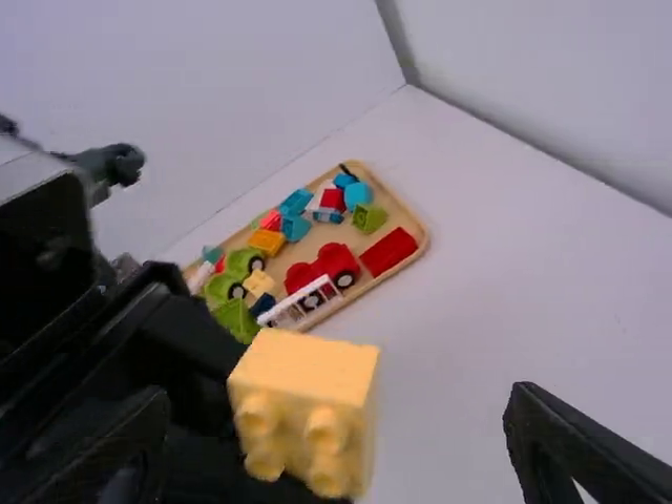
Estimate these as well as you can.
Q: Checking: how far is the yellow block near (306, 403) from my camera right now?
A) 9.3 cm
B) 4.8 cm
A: A)
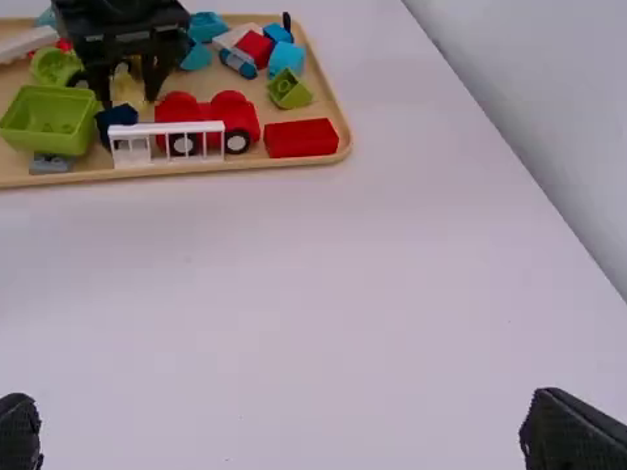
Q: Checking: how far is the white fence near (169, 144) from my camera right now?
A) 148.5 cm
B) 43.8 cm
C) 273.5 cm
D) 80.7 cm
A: B)
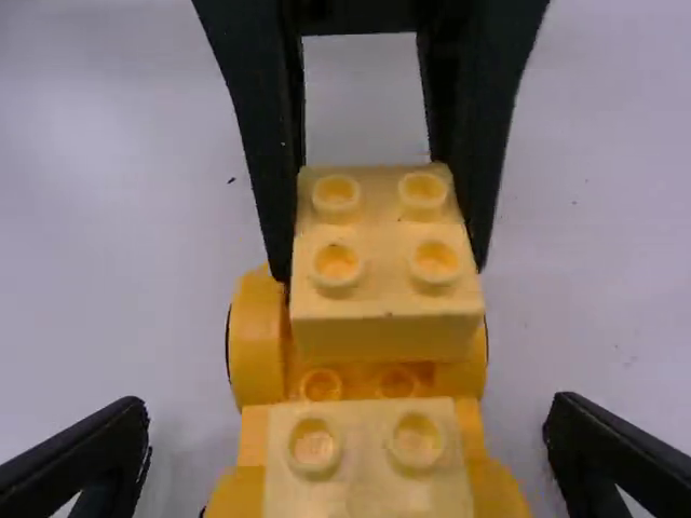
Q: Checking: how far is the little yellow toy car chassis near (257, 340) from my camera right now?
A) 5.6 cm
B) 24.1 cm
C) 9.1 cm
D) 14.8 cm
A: C)
